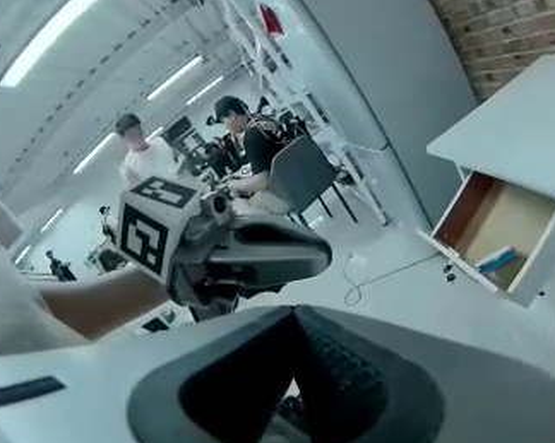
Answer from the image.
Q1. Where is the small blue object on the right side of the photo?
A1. The small blue object is inside the open drawer.

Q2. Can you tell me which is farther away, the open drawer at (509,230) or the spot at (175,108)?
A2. The spot at (175,108).

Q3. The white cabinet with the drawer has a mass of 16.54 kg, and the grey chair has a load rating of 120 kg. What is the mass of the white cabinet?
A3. The white cabinet has a mass of 16.54 kg.

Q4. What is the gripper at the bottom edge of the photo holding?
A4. Nothing

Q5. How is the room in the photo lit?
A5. Brightly, by long ceiling lights

